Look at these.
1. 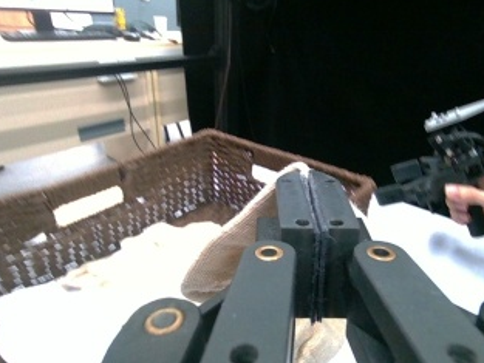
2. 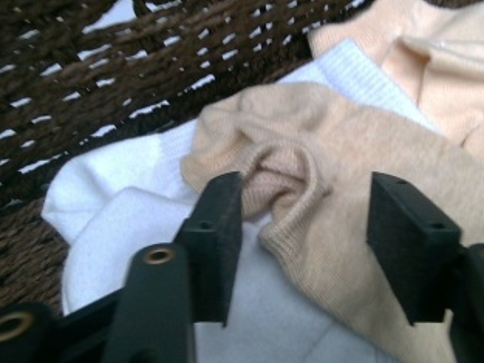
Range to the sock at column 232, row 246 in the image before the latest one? Roughly 0.17 m.
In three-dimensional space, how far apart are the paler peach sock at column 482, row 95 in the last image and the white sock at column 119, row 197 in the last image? Roughly 0.15 m.
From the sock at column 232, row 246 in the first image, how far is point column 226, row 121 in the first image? Roughly 1.57 m.
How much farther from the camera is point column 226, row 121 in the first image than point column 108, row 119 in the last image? 1.55 m.
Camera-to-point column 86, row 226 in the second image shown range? Roughly 0.11 m.
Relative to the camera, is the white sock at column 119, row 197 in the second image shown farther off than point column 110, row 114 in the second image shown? Nope.
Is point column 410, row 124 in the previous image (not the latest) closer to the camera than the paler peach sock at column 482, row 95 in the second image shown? Nope.
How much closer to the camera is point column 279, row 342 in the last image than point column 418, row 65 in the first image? 1.02 m.
